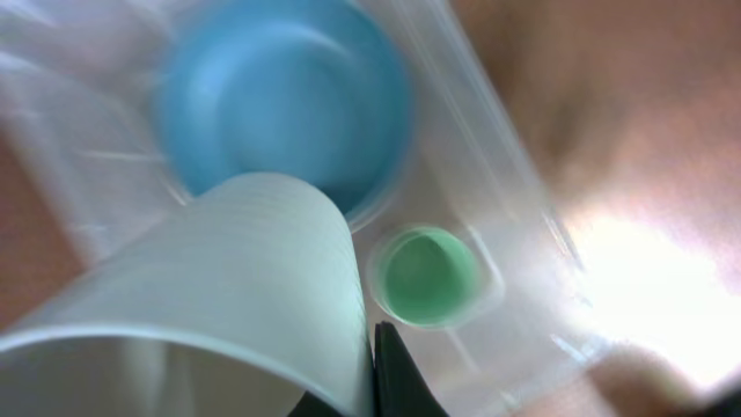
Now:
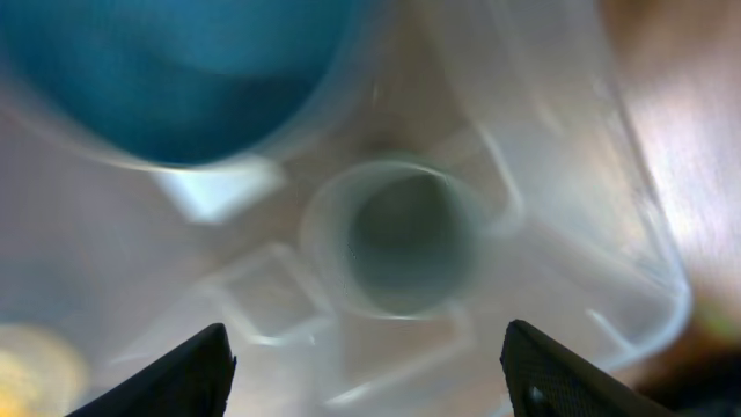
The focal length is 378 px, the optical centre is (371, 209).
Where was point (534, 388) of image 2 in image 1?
on the gripper
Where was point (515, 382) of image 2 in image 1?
on the gripper
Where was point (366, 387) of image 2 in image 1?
out of view
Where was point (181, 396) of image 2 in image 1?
on the gripper
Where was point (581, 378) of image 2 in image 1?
on the gripper
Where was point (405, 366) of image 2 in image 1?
out of view
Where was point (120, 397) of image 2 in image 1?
on the gripper
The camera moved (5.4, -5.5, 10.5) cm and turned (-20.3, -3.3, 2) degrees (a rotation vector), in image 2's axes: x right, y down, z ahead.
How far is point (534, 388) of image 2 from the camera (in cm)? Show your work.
In image 1: it moves with the camera, so can't triangulate
Estimated depth ≈ 8.1 cm
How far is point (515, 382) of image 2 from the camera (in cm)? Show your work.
In image 1: it moves with the camera, so can't triangulate
Estimated depth ≈ 8.9 cm
